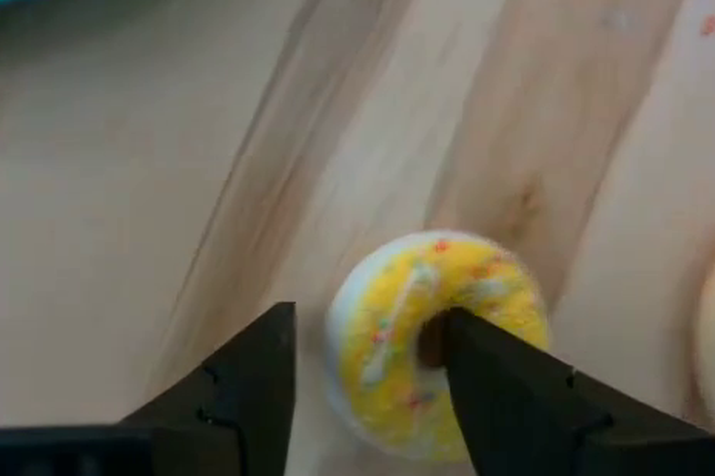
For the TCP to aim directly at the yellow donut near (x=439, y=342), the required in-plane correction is 1.3 cm to the right and 0.1 cm down.
